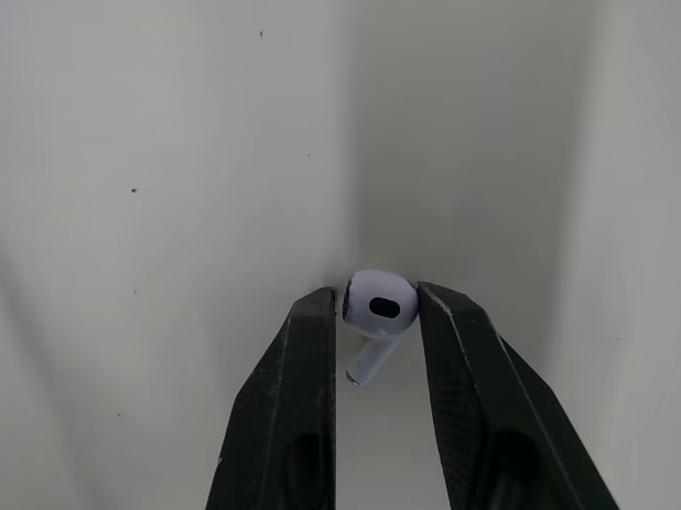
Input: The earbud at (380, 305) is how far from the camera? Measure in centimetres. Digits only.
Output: 9.3
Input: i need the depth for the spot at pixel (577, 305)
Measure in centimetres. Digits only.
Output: 10.2
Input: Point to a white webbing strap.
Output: Not visible
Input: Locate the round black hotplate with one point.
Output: Round black hotplate not visible
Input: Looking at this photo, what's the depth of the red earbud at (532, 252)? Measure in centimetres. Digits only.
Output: Not in view
